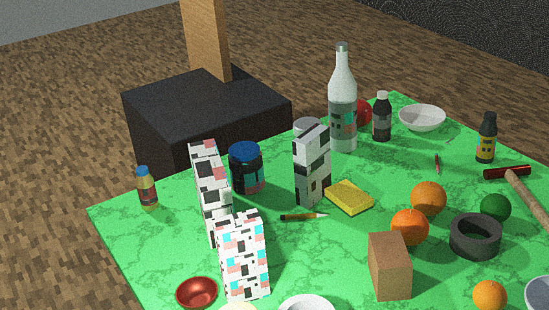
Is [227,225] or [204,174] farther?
[204,174]

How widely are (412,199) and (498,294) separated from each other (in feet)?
1.047

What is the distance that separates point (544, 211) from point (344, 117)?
52.9 cm

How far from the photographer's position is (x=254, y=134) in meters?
2.484

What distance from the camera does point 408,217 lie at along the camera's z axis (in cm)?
123.0

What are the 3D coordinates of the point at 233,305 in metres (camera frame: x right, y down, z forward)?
(-0.067, 0.247, 0.955)

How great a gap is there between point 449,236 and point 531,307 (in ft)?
0.805

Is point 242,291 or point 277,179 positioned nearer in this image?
point 242,291

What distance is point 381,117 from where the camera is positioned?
1582 millimetres

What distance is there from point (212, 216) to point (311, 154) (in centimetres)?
26.6

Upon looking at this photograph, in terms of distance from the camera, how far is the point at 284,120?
2.542 metres

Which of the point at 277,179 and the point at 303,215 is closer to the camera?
the point at 303,215

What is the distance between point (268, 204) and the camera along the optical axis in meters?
1.426

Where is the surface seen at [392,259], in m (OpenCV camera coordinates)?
(0.222, 0.197, 1.106)

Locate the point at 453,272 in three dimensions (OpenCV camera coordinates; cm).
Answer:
(36.2, 23.9, 118.6)

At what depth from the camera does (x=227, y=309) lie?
950mm

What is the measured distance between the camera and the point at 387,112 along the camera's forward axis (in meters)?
1.577

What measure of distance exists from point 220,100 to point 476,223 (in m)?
1.516

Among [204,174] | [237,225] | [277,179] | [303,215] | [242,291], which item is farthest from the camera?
[277,179]

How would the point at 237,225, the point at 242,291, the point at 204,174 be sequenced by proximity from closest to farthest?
the point at 237,225, the point at 242,291, the point at 204,174

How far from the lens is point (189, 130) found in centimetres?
236.4

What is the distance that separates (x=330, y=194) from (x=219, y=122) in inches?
42.81

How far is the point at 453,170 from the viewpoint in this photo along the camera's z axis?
58.57 inches
